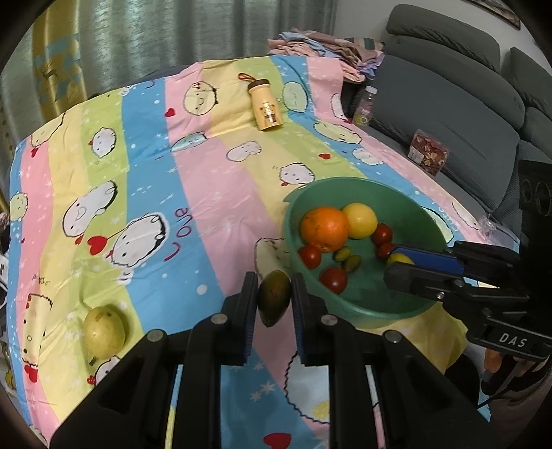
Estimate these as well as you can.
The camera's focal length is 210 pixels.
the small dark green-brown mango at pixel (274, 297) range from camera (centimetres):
10.4
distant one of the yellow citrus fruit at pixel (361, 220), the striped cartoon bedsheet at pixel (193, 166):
striped cartoon bedsheet
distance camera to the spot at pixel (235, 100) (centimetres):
49.4
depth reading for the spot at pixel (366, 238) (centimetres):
30.2
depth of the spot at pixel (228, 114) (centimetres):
50.6
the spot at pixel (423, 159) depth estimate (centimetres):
51.2
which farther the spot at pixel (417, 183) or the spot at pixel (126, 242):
spot at pixel (417, 183)
